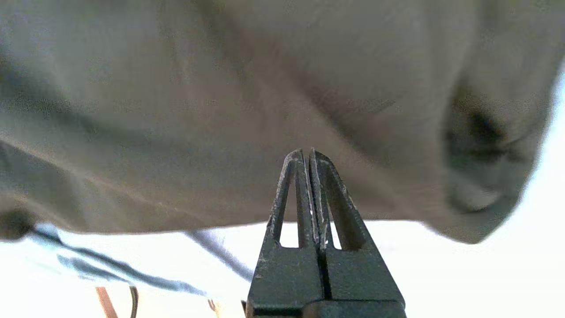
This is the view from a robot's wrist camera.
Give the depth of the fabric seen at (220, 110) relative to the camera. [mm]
It's roughly 158 mm from the lens.
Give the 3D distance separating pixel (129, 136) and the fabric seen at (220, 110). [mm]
It comes to 64 mm.
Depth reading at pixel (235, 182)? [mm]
183 mm or so.
